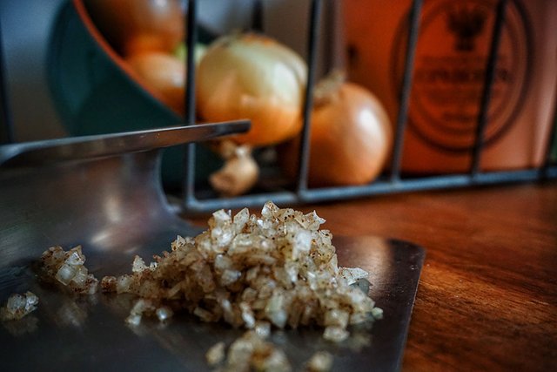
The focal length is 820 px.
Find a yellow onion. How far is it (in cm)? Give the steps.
Position in the image: (252, 86)
Edge pixels: (206, 50), (300, 125)
Size in the image = sqrt((300 - 206)**2 + (125 - 50)**2) = 120 px
Actual size ~ 6.9 cm
Distance = focal length * actual size / size in the image = 820 * 6.9 / 120 = 47.1 cm
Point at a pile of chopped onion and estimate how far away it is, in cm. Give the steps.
Position in the image: (255, 275)
Edge pixels: (104, 278), (365, 275)
Size in the image = sqrt((365 - 104)**2 + (278 - 275)**2) = 261 px
Actual size ~ 10.5 cm
Distance = focal length * actual size / size in the image = 820 * 10.5 / 261 = 33.0 cm
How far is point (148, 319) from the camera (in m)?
0.327
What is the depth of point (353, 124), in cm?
50.0
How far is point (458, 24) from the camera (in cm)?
54.7
